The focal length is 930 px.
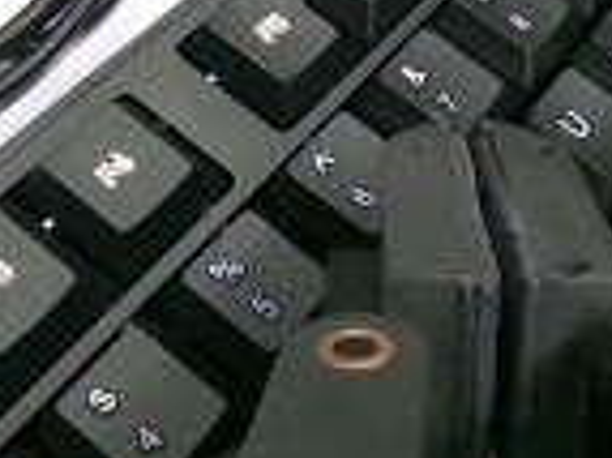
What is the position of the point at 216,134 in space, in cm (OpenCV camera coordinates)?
(-1.1, -1.2, 12.2)

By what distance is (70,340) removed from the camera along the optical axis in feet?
0.355

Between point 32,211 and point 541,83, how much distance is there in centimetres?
7.2

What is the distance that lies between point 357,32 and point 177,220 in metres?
0.039

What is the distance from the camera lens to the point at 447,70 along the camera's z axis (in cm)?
12.6

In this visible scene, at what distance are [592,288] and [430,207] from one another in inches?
0.66

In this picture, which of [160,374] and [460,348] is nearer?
[460,348]

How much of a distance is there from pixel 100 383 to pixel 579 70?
78 mm

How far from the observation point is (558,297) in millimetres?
70

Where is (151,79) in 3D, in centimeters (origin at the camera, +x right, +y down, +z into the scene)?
(-2.0, -2.0, 12.4)

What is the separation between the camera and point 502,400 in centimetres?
7.5

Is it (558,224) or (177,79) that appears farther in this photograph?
(177,79)

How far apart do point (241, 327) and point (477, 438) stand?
0.040 m

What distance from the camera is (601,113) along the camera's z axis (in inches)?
4.99

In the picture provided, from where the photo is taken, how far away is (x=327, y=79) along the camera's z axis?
127mm

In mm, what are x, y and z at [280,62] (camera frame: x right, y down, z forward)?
(-3, -22, 123)

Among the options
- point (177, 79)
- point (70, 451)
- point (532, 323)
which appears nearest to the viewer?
point (532, 323)

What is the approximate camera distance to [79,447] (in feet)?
0.335

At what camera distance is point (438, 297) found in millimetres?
71

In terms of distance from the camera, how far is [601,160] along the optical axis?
0.405 ft

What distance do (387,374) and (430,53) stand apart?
0.243ft

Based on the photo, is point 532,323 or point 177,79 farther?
point 177,79

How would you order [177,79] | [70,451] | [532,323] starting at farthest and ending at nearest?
[177,79]
[70,451]
[532,323]
